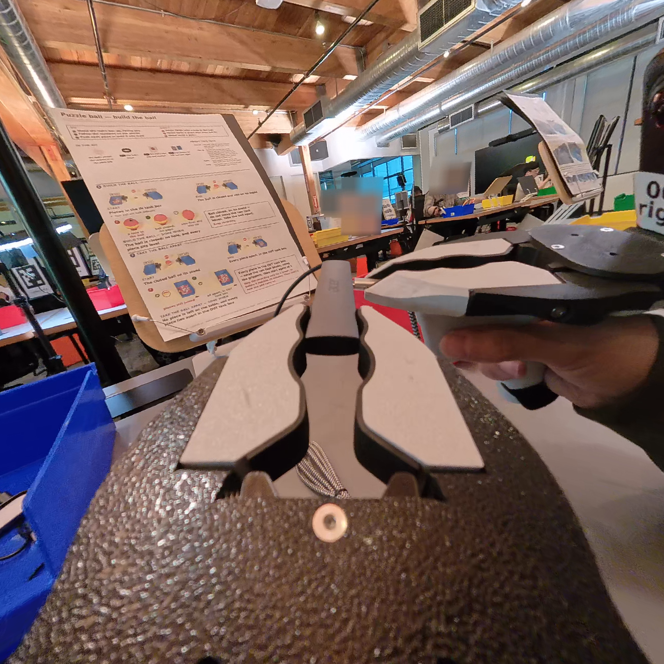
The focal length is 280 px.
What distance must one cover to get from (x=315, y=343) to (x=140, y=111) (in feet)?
2.218

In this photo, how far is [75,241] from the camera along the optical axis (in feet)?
4.578

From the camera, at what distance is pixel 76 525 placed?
21.3cm

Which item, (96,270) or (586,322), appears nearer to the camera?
(586,322)

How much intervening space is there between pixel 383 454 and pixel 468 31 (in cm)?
467.7

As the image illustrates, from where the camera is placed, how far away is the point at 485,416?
7.3 centimetres

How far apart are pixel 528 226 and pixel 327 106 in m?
3.827

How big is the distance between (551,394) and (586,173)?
1293 millimetres

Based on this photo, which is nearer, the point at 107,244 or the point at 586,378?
the point at 586,378

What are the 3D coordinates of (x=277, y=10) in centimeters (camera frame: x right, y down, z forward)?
(-67.4, -400.6, 346.8)

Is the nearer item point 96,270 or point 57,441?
point 57,441

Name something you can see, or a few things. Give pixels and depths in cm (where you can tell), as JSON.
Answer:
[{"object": "blue bin", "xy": [54, 431]}, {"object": "slim grey USB hub", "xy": [333, 291], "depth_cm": 14.2}, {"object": "wooden stand", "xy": [145, 328], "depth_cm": 40.7}, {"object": "red bin", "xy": [389, 316]}, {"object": "black pole", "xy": [46, 258], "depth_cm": 63.3}]

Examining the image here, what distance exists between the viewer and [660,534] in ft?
0.587

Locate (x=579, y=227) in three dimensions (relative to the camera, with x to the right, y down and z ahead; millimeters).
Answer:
(150, -63, 169)

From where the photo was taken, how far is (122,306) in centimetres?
146.8

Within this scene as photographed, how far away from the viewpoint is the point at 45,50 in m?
3.357

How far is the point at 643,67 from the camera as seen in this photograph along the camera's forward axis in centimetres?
475.4

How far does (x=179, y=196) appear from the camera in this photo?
482 millimetres
